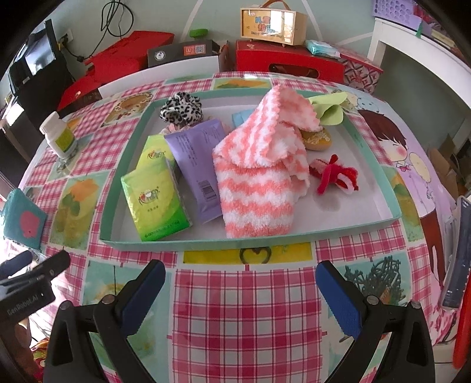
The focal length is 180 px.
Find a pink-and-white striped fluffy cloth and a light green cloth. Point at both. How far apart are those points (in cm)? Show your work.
Pink-and-white striped fluffy cloth: at (260, 162), depth: about 12.3 cm
Light green cloth: at (327, 108), depth: about 16.3 cm
Gap across the image: about 11.7 cm
Depth gap = 16.3 - 12.3 = 4.0 cm
Straight-line distance = sqrt(gap across the image^2 + depth gap^2) = sqrt(11.7^2 + 4.0^2) = 12.4 cm
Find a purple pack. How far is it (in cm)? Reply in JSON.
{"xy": [192, 146], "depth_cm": 16.0}
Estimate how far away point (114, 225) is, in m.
0.151
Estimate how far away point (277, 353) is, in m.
0.106
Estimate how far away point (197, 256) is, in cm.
15.0
